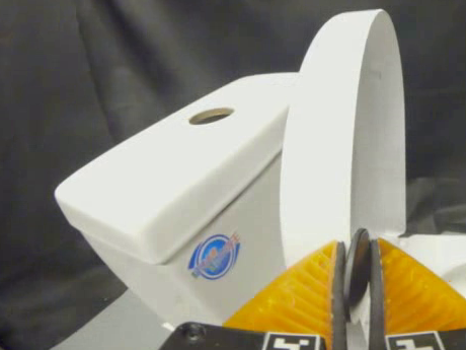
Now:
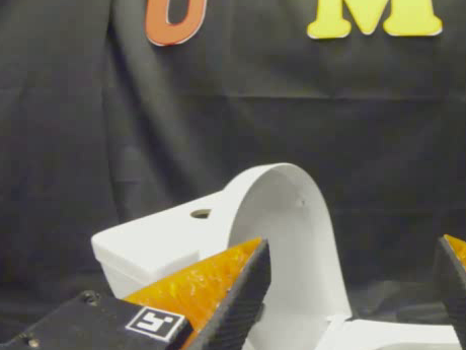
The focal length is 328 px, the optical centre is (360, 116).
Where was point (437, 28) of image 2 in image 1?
out of view
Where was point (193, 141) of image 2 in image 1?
[183, 41]
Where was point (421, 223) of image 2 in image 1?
[459, 108]
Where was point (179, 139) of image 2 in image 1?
[172, 44]
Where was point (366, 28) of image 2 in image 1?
out of view
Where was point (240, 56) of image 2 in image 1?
out of view
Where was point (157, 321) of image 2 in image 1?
on the gripper
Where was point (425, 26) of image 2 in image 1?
out of view
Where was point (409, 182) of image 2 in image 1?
[443, 59]
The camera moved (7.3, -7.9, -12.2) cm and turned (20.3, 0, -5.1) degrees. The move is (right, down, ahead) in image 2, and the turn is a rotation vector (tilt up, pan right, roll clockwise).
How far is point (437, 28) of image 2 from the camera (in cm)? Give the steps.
In image 1: out of view, so can't triangulate
Depth by eye ≈ 88.2 cm
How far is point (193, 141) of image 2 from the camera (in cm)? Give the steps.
In image 1: (183, 41)
Lens distortion: too large to triangulate
Depth by eye ≈ 99.9 cm
